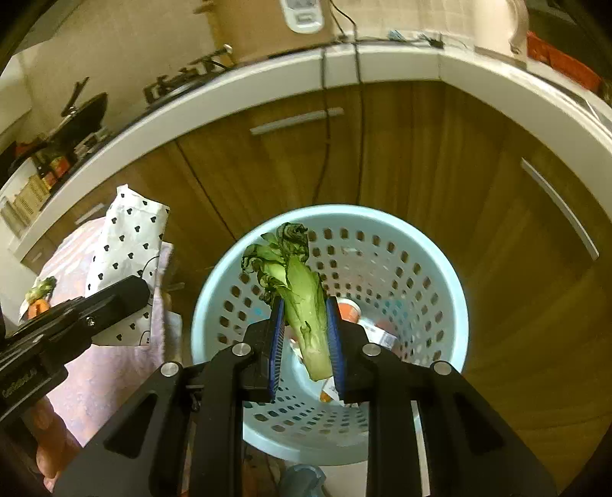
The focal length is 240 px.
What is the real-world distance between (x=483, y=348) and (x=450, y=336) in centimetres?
28.1

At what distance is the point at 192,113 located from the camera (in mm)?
276

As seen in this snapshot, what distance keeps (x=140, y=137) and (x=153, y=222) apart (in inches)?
11.78

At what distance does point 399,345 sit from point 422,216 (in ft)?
1.081

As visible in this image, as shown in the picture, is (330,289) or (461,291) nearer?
(461,291)

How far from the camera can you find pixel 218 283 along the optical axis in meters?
0.252

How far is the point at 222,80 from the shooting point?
0.277 m

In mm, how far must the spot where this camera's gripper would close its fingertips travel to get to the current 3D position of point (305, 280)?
22

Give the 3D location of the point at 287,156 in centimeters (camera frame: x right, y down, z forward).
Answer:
(-3.1, -15.5, 37.6)

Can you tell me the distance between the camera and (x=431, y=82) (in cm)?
27.0

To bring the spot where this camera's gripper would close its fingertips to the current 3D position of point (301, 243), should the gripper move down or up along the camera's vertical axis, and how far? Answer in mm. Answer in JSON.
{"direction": "up", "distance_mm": 40}

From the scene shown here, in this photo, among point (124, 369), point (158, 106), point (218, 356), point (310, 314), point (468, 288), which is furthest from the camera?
point (468, 288)

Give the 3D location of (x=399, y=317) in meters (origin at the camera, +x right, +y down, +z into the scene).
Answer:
(0.141, 0.104, 0.326)

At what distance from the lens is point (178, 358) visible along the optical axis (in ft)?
0.780

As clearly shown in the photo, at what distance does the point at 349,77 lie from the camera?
26.1 centimetres

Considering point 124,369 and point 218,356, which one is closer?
point 218,356

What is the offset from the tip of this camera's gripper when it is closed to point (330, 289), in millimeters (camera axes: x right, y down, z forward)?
(41, 33, 265)

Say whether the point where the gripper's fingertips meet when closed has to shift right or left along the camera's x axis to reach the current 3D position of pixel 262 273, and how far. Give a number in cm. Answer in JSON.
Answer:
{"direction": "left", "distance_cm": 2.5}

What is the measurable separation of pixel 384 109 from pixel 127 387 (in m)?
0.514

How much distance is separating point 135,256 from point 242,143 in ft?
0.977

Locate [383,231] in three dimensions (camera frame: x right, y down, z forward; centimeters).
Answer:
(8.8, -2.0, 25.8)

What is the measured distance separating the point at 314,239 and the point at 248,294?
4.44 inches

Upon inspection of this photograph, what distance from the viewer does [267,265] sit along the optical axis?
129 millimetres

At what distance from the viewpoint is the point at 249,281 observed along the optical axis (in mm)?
295

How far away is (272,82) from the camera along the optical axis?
0.855 ft

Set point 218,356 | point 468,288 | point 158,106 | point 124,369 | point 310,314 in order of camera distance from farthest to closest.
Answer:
point 468,288
point 158,106
point 124,369
point 310,314
point 218,356
